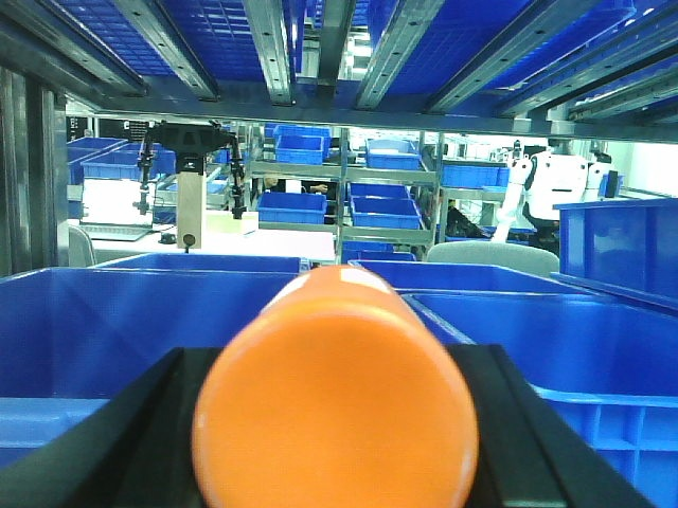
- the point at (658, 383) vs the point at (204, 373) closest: The point at (204, 373).
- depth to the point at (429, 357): 0.084 m.
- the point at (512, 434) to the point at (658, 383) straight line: 0.674 m.
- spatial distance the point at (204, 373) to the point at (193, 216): 1.785 m.
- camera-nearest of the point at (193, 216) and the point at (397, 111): The point at (397, 111).
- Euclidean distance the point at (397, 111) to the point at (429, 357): 1.008 m.
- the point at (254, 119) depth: 1.032 m.
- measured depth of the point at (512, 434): 0.087 m.
